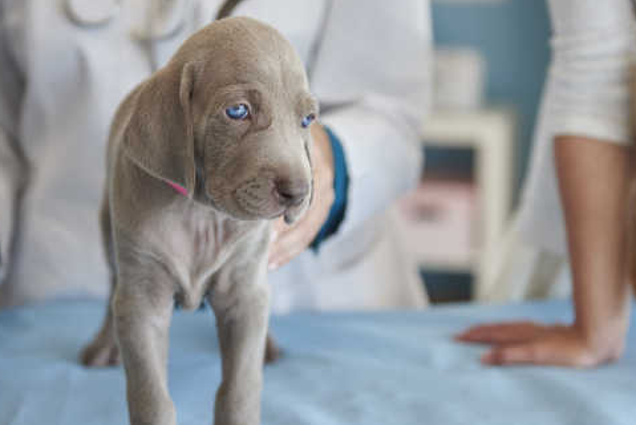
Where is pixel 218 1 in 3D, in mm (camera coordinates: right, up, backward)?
(-129, 272, -1133)

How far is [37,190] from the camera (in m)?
1.20

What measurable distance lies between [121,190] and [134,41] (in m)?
0.50

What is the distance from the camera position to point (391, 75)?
120cm

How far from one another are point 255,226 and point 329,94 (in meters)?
0.57

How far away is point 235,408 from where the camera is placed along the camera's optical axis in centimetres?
68

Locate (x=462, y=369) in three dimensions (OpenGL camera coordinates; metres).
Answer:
(0.15, -0.17, -0.94)

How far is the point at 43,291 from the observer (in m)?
1.23

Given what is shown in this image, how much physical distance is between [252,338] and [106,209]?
0.22 meters

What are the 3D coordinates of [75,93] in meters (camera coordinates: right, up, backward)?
(-0.32, 0.16, -1.17)

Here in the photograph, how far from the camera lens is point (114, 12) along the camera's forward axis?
3.62 ft

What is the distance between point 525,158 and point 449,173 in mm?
412

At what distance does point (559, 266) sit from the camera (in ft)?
4.20

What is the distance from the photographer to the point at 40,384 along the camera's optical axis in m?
0.89

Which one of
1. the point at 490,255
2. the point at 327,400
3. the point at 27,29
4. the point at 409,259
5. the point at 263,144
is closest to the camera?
the point at 263,144

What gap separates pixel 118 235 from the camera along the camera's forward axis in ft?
2.19

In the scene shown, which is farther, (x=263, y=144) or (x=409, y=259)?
(x=409, y=259)

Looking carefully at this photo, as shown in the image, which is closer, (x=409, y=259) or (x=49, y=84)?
(x=49, y=84)

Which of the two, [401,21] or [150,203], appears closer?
[150,203]

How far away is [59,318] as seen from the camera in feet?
3.63

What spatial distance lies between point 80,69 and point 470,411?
2.18 ft

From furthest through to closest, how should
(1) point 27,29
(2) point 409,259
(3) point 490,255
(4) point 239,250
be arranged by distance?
(3) point 490,255, (2) point 409,259, (1) point 27,29, (4) point 239,250

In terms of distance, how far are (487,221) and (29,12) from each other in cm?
217
